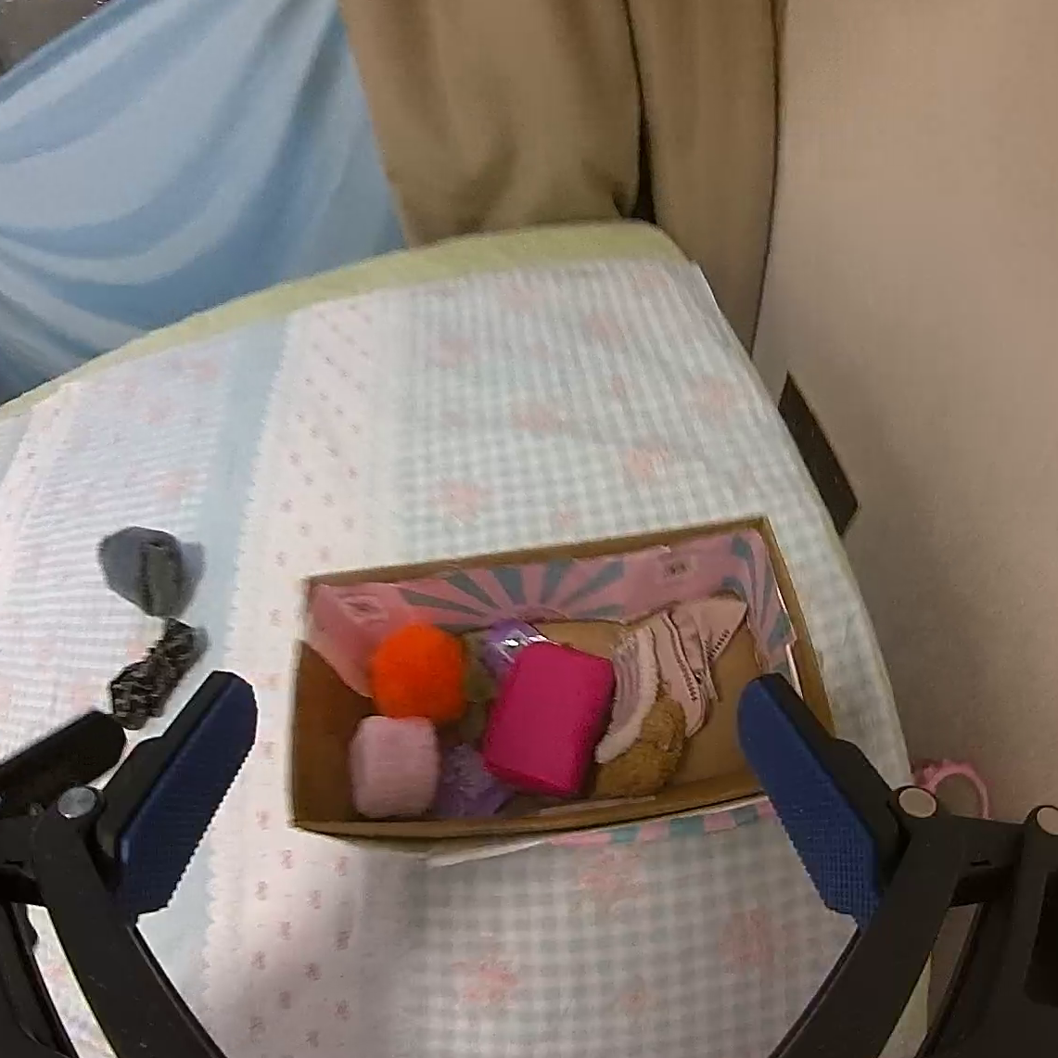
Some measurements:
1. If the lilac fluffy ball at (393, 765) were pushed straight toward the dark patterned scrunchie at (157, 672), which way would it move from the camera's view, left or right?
left
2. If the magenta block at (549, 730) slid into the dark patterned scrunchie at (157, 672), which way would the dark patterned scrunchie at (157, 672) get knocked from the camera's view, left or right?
left
